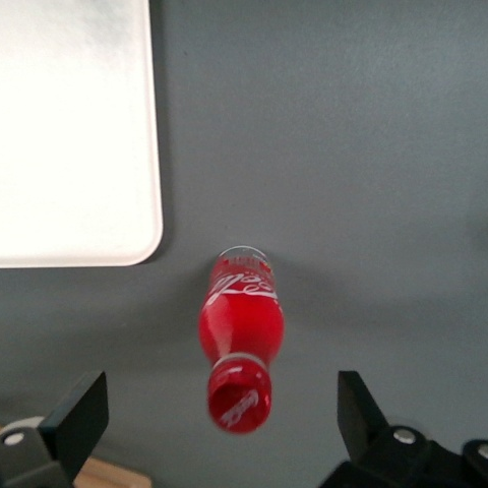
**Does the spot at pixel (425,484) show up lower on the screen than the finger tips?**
yes

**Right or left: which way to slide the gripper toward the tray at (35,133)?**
left

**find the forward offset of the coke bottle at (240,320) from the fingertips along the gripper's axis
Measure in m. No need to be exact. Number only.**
0.05

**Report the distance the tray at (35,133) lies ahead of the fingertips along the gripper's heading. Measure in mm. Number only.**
169

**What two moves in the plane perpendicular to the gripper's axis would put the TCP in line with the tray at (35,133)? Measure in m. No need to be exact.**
left 0.16, then up 0.12

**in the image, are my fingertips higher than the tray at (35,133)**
no

